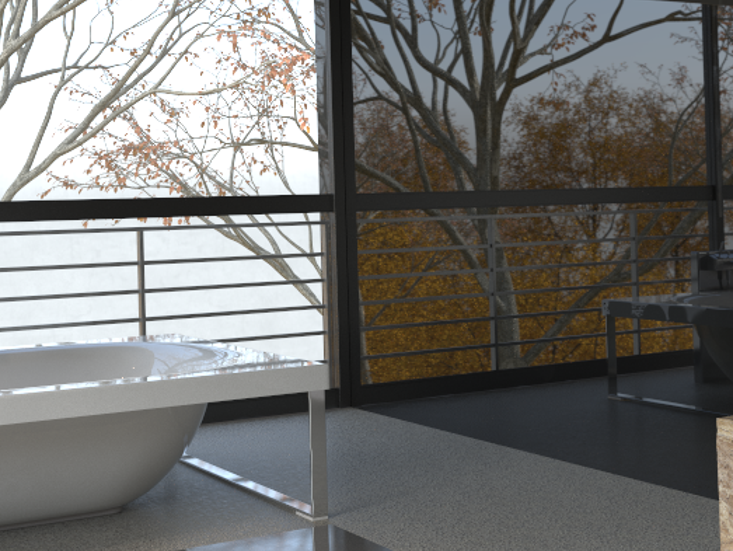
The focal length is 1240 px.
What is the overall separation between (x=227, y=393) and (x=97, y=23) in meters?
4.21

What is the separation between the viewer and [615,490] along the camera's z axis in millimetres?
4441

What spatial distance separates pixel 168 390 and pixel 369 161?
98.9 inches

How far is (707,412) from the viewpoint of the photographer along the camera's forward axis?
4274 mm

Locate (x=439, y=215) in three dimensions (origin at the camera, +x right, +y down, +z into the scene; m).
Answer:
(0.33, -0.27, 5.57)

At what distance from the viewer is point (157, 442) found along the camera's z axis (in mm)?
4092

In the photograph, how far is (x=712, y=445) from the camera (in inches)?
168

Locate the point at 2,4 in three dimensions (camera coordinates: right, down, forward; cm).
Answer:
(-506, -375, 1688)

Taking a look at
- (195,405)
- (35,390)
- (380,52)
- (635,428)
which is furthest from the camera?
(380,52)

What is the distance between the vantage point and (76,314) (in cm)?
721

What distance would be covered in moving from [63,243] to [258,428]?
6.70 feet

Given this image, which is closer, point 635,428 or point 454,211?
point 635,428

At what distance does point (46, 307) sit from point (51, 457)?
10.9 feet

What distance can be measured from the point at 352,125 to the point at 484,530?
276cm

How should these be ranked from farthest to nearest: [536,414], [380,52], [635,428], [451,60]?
[380,52], [451,60], [536,414], [635,428]

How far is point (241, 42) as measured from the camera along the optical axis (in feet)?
26.8

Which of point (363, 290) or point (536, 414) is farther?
point (363, 290)

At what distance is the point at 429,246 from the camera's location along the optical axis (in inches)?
223

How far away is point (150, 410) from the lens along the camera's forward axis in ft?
13.2

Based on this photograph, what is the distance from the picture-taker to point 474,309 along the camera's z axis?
5388 millimetres

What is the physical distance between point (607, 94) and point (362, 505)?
173 centimetres

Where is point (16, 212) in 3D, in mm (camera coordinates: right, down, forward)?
(-1552, -279, 5448)

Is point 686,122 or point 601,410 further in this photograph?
point 601,410
